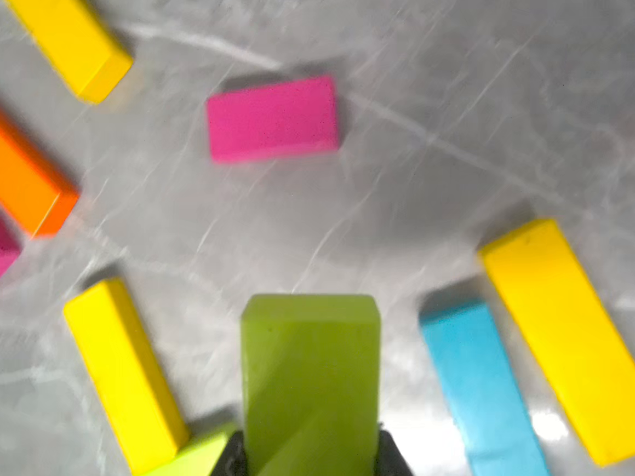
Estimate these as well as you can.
Using depth, how far is the yellow bar at (573, 343) from the blue bar at (493, 423)? Report lengths in meters. Leave out the unit.

0.04

Using depth, how far is the lime block at (310, 353) from pixel (481, 287)? Report lengths in meters. Leave out the unit.

0.12

Using depth, how far is pixel (617, 317) from pixel (616, 150)? Report lengths in meters. Leave out the unit.

0.06

Using depth, how far is pixel (566, 383) from pixel (249, 351)? Report lengths in meters. Leave out the unit.

0.14

Using depth, how far is pixel (16, 293) from pixel (450, 473)? Report lengths in meters. Leave out the unit.

0.25

What depth does the camera see the blue bar at (493, 423) at? Report lengths in meters. Leave out the unit.

0.16

